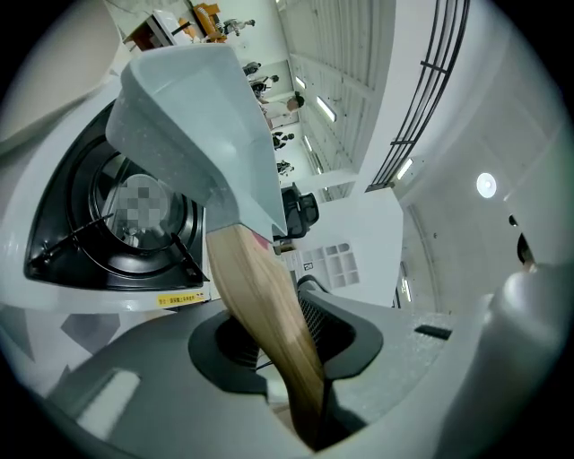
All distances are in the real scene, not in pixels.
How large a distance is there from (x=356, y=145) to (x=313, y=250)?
8.484ft

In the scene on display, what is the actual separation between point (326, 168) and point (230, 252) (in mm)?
4821

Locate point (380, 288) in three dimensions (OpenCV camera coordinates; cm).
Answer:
(215.3, 138.7, 257.6)

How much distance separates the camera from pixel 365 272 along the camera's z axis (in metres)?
2.702

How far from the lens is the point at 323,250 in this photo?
2969 mm

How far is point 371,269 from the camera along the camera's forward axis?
2701 mm

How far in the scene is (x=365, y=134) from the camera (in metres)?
1.770

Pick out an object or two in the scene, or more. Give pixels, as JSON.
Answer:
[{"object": "pan", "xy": [198, 116]}]

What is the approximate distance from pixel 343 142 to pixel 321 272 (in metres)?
3.283

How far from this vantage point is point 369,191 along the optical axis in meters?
3.309

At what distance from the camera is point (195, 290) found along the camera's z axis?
166mm

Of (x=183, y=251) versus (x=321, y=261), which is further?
(x=321, y=261)

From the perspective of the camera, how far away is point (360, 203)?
3234 millimetres

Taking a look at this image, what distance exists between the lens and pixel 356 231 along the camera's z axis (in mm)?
2997

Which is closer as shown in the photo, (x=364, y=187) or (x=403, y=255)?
(x=364, y=187)

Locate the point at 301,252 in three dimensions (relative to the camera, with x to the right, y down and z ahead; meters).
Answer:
(0.351, 0.565, 3.036)

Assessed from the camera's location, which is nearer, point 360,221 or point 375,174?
point 375,174

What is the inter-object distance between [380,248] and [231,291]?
3.578 m
